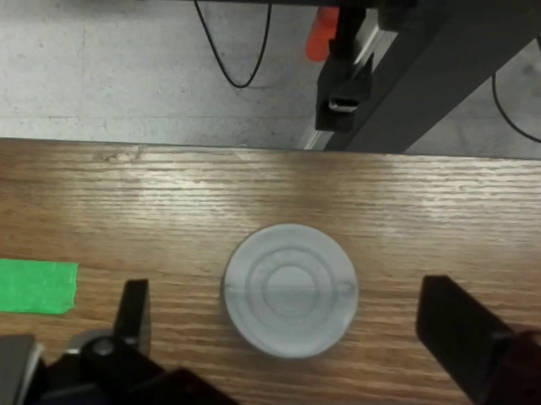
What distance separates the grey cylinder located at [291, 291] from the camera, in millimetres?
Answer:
164 mm, roughly.
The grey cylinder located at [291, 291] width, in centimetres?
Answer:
4.5 cm, roughly.
